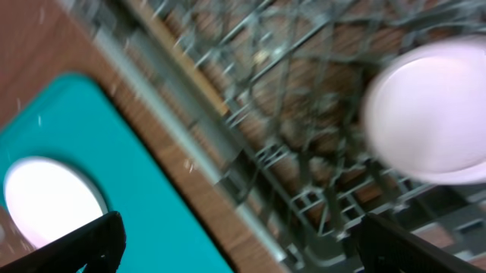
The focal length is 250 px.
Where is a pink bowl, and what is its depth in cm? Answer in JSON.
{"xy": [424, 112], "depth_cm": 17.3}
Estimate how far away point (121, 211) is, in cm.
38.4
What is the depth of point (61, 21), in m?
0.31
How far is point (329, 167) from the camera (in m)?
0.28
